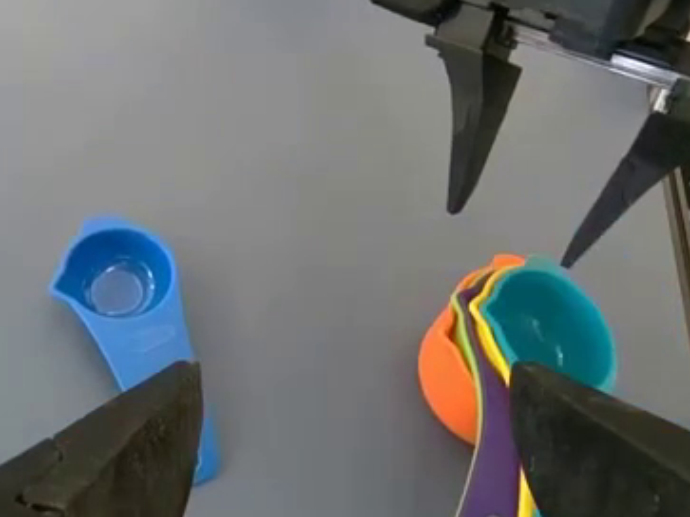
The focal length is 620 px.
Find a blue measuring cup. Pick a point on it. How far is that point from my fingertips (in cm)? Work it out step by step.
Where the fingertips would meet: pixel (359, 386), depth ~ 11.0 cm
Blue measuring cup: pixel (116, 274), depth ~ 31.0 cm
Forward = object depth - fingertip depth = 31.0 - 11.0 = 20.0 cm
Right of the fingertips ~ -10.3 cm
Down from the fingertips ~ -2.1 cm
Distance = sqrt(forward**2 + right**2 + down**2) = sqrt(20.0**2 + (-10.3)**2 + (-2.1)**2) = 22.6 cm
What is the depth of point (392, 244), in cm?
37.9
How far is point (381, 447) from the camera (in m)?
0.317
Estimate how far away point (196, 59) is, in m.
0.420
